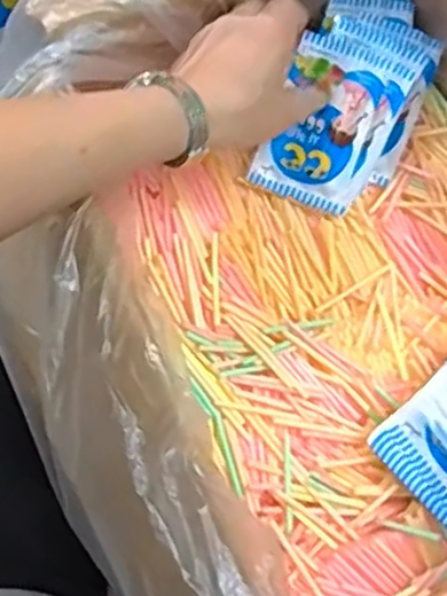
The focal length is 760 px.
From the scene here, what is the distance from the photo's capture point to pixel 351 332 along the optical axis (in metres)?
0.524

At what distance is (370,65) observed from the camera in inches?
19.74

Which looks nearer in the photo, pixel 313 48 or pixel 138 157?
pixel 138 157

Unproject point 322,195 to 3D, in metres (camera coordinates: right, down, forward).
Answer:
(0.067, -0.071, 0.527)

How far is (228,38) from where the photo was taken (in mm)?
414

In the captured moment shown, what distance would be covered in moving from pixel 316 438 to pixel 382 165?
7.87 inches

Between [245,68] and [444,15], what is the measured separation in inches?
7.37

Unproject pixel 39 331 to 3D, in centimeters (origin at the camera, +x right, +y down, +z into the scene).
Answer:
(-9.9, 1.8, 40.3)

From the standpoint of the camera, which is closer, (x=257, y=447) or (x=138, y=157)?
(x=138, y=157)

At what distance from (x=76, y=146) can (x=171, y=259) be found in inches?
6.28

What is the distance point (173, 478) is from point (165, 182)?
22.4 centimetres

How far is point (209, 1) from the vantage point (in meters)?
0.443

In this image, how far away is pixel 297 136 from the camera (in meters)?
0.517

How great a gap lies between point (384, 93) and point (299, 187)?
8.3 cm

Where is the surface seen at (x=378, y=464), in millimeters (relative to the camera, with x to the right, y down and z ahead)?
(97, 104, 492)

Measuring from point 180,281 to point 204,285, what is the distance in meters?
0.016

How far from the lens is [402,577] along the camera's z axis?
47.0 cm

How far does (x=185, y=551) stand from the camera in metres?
0.339

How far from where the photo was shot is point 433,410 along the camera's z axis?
47.0 centimetres

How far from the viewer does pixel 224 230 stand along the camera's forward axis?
51.3cm
